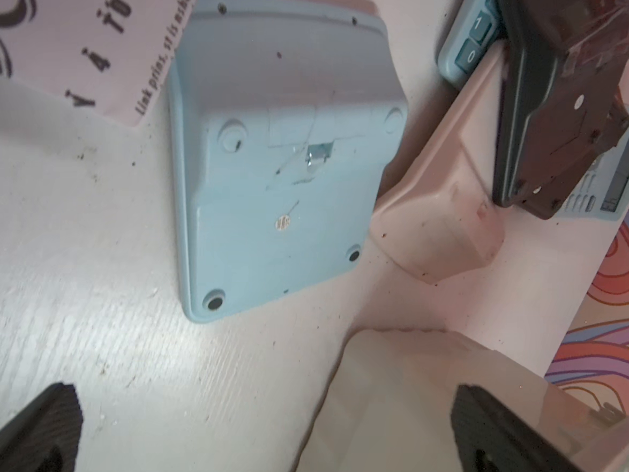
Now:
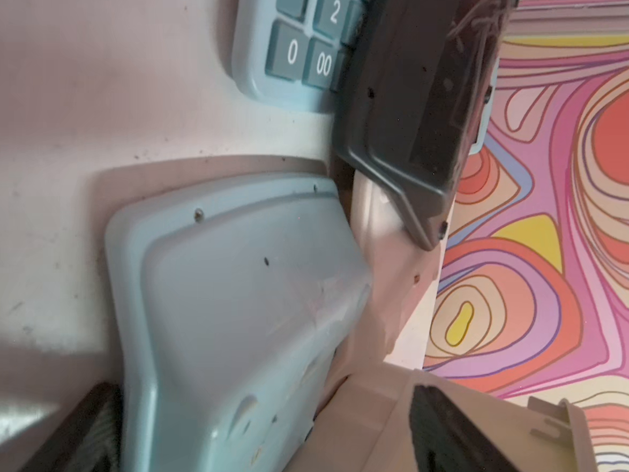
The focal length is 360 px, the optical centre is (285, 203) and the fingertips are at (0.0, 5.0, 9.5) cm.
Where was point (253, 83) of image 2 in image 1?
[447, 66]
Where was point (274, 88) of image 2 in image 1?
[455, 71]
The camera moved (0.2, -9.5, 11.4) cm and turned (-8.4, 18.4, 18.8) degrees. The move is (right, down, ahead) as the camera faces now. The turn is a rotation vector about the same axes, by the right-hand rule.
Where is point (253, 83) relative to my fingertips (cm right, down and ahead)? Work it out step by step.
Match in image 1: (447, 66)
Lens distortion: small, but non-square pixels can throw off triangulation
Estimated depth ≈ 10.9 cm
Right of the camera ≈ -1.0 cm
Down from the camera ≈ -3.4 cm
From the fingertips = (right, down, depth) - fingertips = (-1.0, -3.4, 10.9) - (0.0, 5.0, 9.5) = (-1.0, -8.4, 1.4) cm
Between the fingers? no
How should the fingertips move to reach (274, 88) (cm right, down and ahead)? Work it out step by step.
Match in image 1: (455, 71)
Lens distortion: small, but non-square pixels can throw off triangulation
Estimated depth ≈ 11.6 cm
Right of the camera ≈ -0.4 cm
Down from the camera ≈ -3.5 cm
From the fingertips = (right, down, depth) - fingertips = (-0.4, -3.5, 11.6) - (0.0, 5.0, 9.5) = (-0.4, -8.5, 2.1) cm
Between the fingers? no
